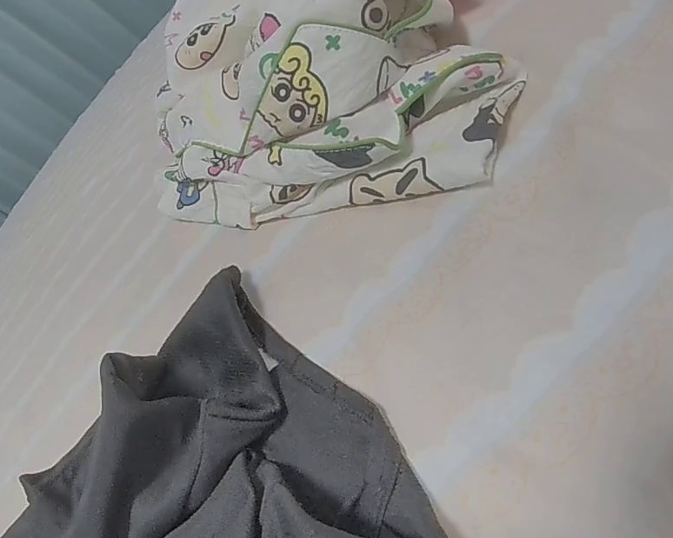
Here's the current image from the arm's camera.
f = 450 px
The spot at (469,325) has a depth from the camera of 6.6 in.
Checking the spot at (101,62) against the spot at (110,335), the farther from the camera turns out to be the spot at (101,62).
As for the spot at (417,93) and the spot at (103,76), the farther away is the spot at (103,76).
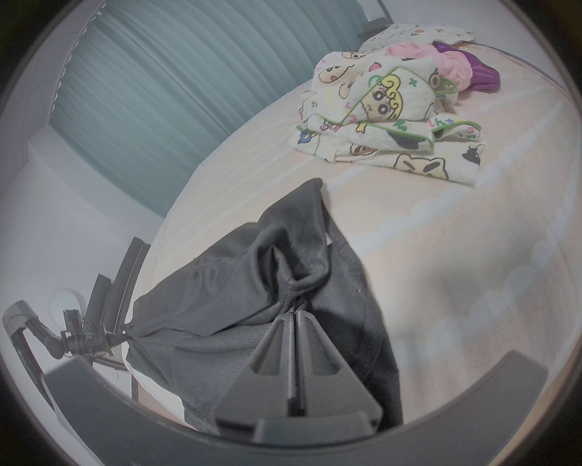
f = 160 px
The spot at (175,122) has a depth from the camera of 44.8 in.
Checking the spot at (223,138) against the spot at (338,172), the farther from the camera turns out to be the spot at (223,138).
As for the spot at (165,197) and the spot at (419,299), the farther away is the spot at (165,197).
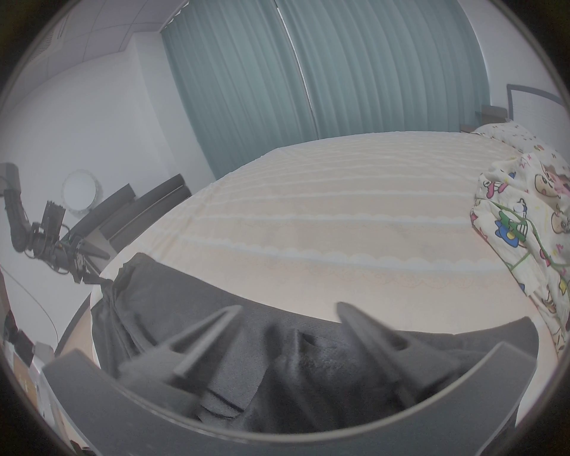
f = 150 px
The spot at (164,160) has a depth from the camera of 63.2 in.
Checking the spot at (416,168) against the spot at (360,113), the farther from the camera turns out to be the spot at (360,113).
As for the spot at (173,194) and the spot at (259,320), the farther away is the spot at (173,194).
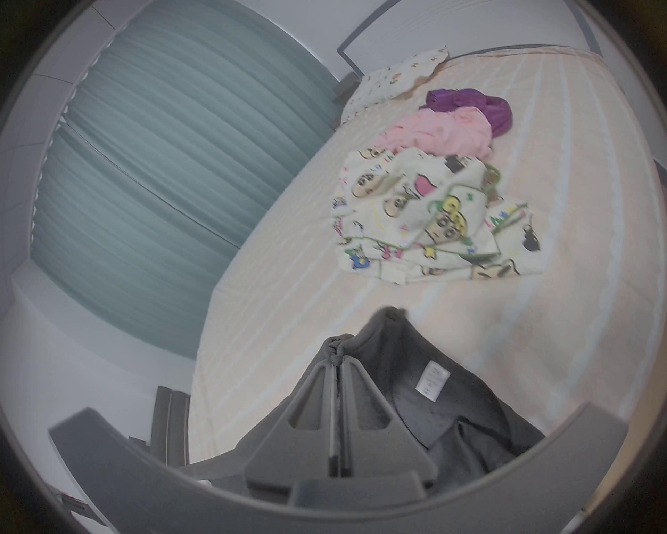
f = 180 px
The spot at (200,254) has a depth from the camera of 54.4 in.
Checking the spot at (239,393) against the spot at (397,282), the farther from the camera turns out to be the spot at (239,393).
As for the spot at (280,350) and the spot at (238,240), the farther away is the spot at (238,240).
